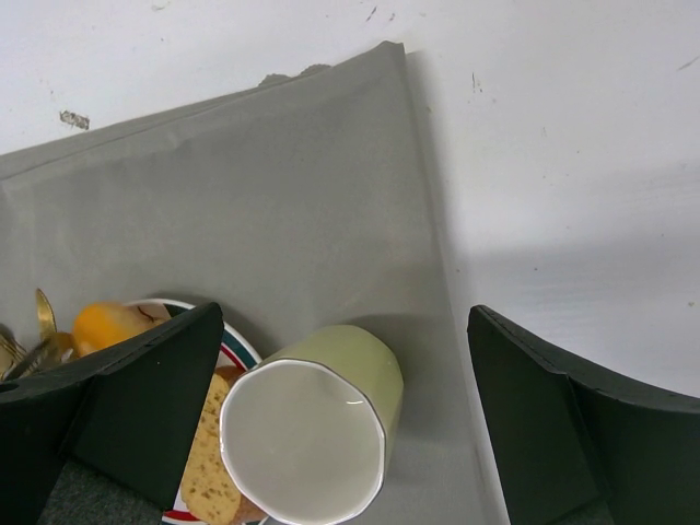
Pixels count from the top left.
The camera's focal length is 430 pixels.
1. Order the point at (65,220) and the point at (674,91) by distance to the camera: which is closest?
the point at (674,91)
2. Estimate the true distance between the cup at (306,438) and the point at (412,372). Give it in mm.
94 millimetres
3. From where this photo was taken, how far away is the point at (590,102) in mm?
264 millimetres
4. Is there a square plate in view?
no
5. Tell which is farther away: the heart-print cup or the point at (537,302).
not in this picture
